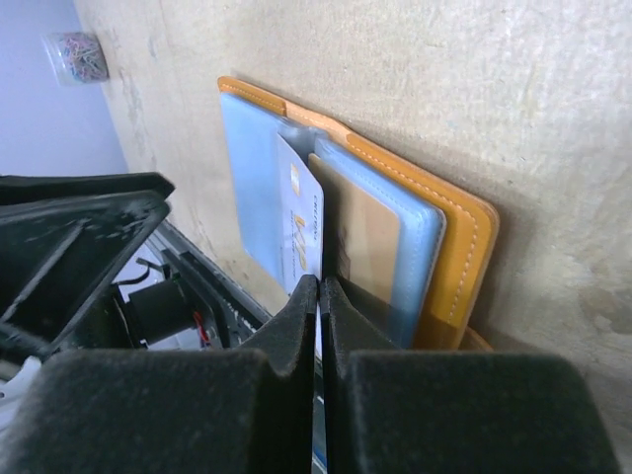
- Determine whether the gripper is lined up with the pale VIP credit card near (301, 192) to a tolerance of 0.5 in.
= No.
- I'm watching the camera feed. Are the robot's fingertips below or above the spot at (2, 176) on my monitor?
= Below.
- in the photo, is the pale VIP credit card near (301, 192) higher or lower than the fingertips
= Higher.
